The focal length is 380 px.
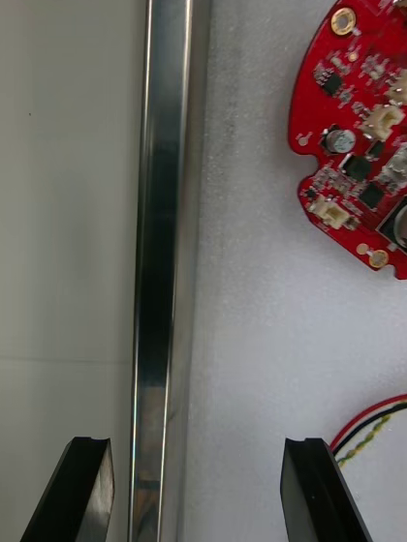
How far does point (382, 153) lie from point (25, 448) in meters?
0.18

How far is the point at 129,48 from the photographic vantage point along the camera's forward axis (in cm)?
11.5

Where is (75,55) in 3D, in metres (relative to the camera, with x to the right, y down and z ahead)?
(-0.040, -0.067, 0.117)

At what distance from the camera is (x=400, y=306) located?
0.13 meters

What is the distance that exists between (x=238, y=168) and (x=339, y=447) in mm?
115

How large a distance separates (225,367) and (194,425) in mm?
28

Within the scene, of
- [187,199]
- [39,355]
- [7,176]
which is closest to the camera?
[187,199]

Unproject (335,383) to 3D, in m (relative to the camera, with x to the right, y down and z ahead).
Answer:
(0.049, 0.042, 0.144)

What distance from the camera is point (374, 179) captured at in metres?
0.11

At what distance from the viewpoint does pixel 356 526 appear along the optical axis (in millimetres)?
77

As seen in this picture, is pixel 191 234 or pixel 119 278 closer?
pixel 191 234

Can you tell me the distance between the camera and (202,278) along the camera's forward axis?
13.2cm

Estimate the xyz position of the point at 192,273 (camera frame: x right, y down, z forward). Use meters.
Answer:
(-0.004, 0.001, 0.125)

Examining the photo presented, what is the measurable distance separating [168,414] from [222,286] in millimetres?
45

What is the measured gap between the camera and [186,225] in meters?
0.11

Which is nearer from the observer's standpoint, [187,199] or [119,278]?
[187,199]

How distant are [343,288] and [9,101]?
5.02 inches

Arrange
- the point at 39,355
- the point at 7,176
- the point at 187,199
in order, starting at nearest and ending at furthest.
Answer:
1. the point at 187,199
2. the point at 7,176
3. the point at 39,355

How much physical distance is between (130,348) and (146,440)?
3.6cm

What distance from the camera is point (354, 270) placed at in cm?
13.1

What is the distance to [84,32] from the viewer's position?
0.12m

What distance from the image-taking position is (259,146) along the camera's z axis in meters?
0.12

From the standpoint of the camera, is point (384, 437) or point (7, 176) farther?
point (384, 437)
